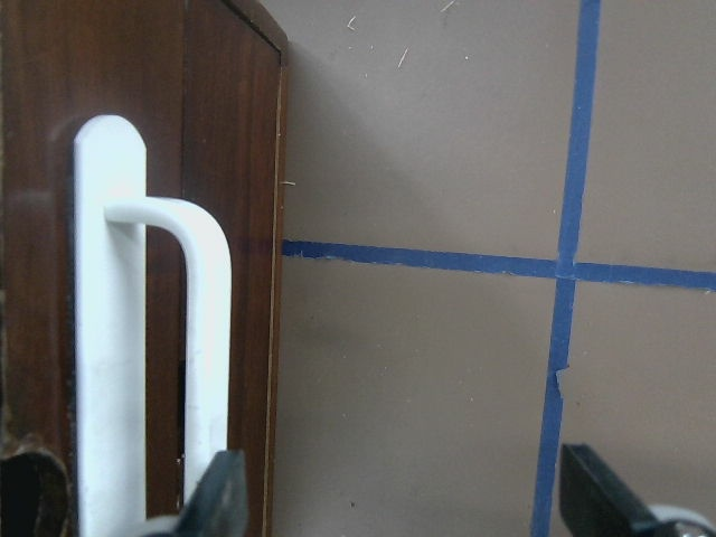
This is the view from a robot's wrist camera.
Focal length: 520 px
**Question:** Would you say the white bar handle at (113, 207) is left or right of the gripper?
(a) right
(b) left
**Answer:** (b)

